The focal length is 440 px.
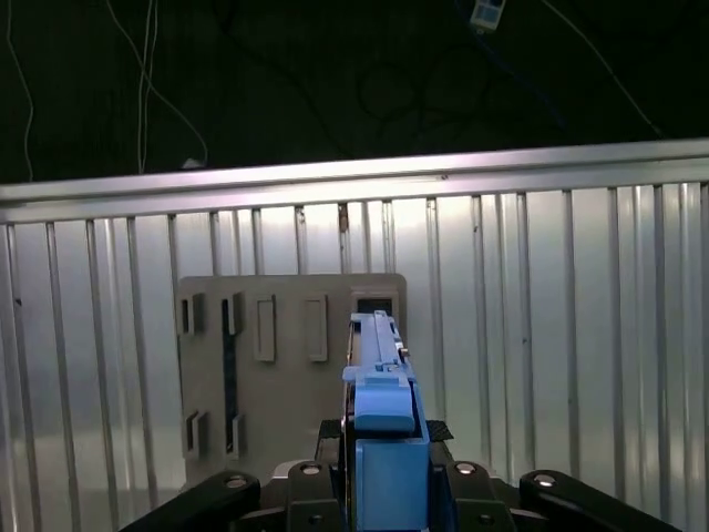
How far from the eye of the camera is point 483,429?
1.321 feet

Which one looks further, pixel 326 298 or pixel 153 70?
pixel 153 70

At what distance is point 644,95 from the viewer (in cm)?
118.3

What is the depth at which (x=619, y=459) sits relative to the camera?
397 mm

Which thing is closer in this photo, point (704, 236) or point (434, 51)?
point (704, 236)

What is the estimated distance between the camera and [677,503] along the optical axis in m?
0.40

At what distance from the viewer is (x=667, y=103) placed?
1.18 meters

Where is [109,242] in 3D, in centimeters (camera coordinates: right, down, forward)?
(-22.9, -2.7, 41.3)

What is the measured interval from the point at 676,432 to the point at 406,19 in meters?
1.16

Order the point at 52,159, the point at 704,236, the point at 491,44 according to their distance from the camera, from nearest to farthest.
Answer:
the point at 704,236 → the point at 491,44 → the point at 52,159

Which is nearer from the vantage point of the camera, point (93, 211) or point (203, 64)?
point (93, 211)

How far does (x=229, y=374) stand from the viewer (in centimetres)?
39.0

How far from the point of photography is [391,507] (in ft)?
0.40

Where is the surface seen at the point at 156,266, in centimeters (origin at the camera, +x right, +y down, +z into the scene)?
(-18.3, -0.4, 41.1)

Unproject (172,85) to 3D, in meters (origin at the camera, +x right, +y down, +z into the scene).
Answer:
(-0.511, -0.527, 1.242)

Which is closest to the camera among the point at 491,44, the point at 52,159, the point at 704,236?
the point at 704,236

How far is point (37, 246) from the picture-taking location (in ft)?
1.36

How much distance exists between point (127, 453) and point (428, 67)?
1150 mm

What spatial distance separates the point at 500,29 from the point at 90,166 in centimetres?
122.0

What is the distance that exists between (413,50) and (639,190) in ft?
3.19

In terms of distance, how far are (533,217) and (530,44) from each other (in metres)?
1.02

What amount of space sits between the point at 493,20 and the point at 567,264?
104.9cm

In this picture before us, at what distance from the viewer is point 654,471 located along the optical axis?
395 mm
